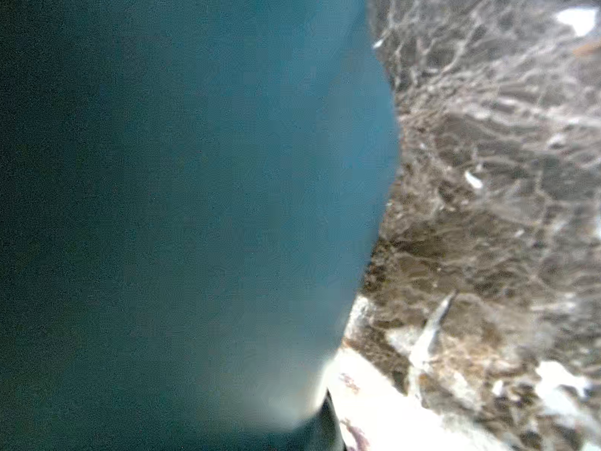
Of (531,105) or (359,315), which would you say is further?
(359,315)

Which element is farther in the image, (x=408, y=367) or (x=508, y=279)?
(x=408, y=367)

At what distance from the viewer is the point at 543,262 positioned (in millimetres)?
71

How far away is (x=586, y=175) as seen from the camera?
2.53 inches

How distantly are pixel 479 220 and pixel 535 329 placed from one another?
0.109ft

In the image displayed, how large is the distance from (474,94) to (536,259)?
4.8 cm

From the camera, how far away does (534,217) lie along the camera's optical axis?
71 millimetres

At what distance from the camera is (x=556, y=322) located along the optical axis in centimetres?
7.1

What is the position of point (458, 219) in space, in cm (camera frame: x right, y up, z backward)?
(5.1, 0.2, -8.1)

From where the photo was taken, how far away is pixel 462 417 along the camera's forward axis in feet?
0.287

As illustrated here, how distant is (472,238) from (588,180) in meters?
0.028

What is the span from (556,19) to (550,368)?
8.8 centimetres

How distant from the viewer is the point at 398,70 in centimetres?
8.6

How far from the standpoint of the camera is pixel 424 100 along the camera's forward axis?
8.3 centimetres

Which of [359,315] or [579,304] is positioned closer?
[579,304]

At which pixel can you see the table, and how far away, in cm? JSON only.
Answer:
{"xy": [529, 195], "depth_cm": 7.1}

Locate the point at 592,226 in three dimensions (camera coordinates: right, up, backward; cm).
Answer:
(7.5, 0.0, -6.5)

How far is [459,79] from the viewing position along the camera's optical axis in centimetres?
7.7
